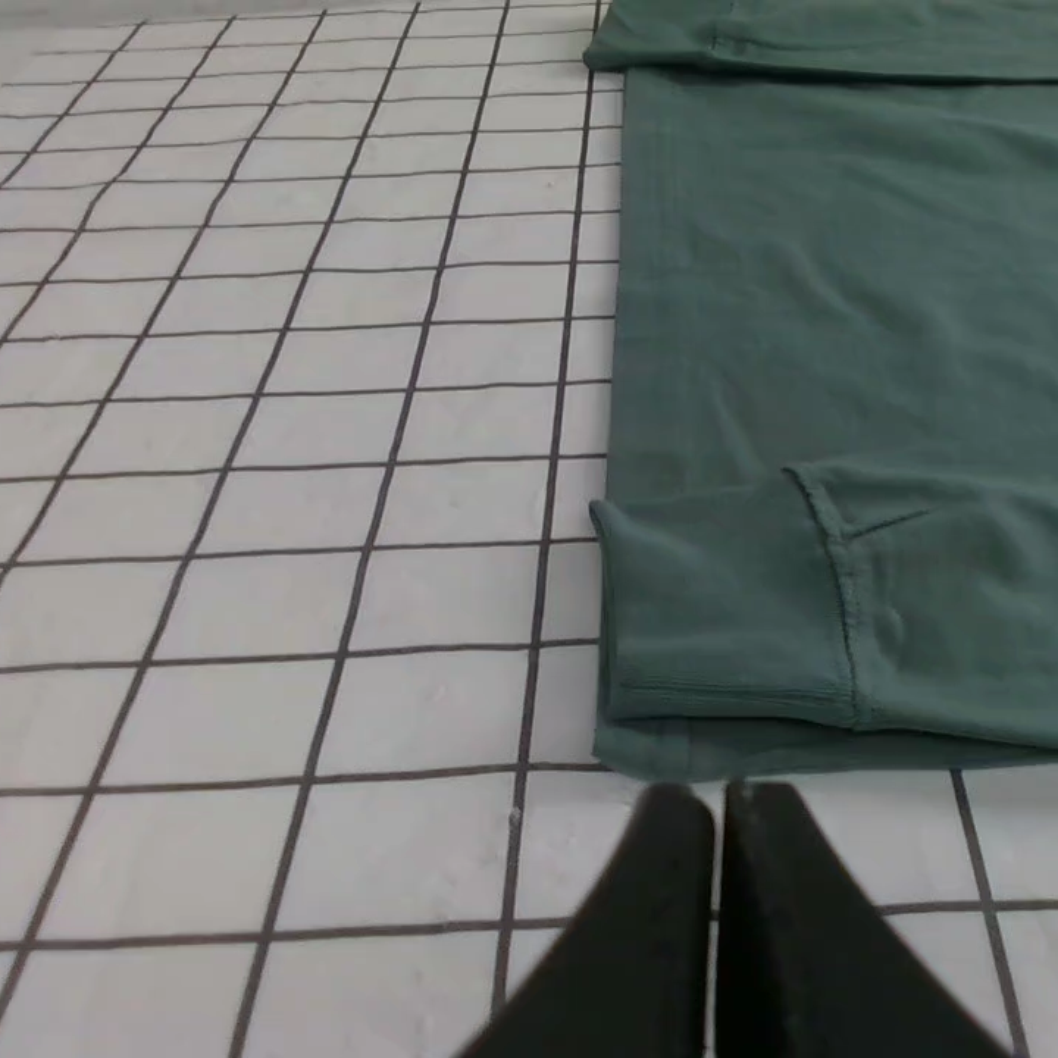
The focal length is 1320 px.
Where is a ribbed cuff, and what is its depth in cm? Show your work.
Position in the image: (725, 622)
Endpoints: (604, 609), (842, 599)
Span in pixels = sqrt((842 - 604)^2 + (609 - 599)^2) = 238 px
Actual span: about 5.9 cm
Depth = focal length * actual span / span in pixels = 1320 * 5.9 / 238 = 32.7 cm
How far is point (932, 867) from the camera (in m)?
0.268
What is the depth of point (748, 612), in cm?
32.8
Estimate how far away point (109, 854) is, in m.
0.279
